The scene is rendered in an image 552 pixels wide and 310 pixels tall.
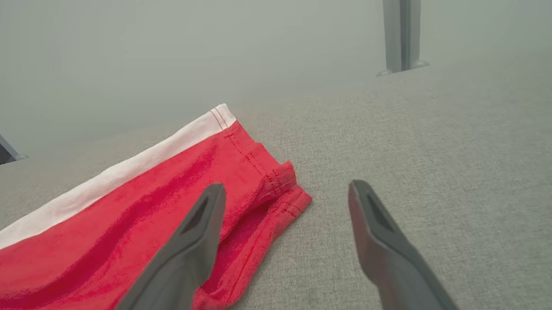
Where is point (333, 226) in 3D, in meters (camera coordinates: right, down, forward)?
(0.036, 0.045, 0.190)

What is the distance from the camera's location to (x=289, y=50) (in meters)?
0.608

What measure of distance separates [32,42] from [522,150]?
802 millimetres

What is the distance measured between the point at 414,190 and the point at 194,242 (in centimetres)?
16.2

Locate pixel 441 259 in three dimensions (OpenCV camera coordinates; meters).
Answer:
(0.087, 0.055, 0.158)

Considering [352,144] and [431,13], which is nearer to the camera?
[352,144]

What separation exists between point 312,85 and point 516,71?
1.296ft

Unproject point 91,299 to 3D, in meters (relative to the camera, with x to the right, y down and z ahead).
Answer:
(-0.107, 0.084, 0.176)

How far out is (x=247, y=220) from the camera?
0.671ft

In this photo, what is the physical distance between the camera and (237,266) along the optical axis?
17.4cm

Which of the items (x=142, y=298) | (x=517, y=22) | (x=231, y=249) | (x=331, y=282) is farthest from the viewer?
(x=517, y=22)

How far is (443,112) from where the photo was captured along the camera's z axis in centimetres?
26.1

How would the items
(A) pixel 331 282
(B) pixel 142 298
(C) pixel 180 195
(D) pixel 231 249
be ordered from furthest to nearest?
(C) pixel 180 195 → (D) pixel 231 249 → (A) pixel 331 282 → (B) pixel 142 298

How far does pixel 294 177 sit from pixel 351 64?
0.471m

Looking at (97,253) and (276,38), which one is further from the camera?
(276,38)

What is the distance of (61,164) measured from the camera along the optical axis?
37.8 centimetres

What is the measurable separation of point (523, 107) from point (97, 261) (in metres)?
0.337

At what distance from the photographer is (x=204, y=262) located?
3.29 inches

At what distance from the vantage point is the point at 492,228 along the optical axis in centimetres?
16.4

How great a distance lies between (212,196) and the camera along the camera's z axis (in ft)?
0.319

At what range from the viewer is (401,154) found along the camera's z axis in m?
0.229

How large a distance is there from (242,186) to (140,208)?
0.080 metres
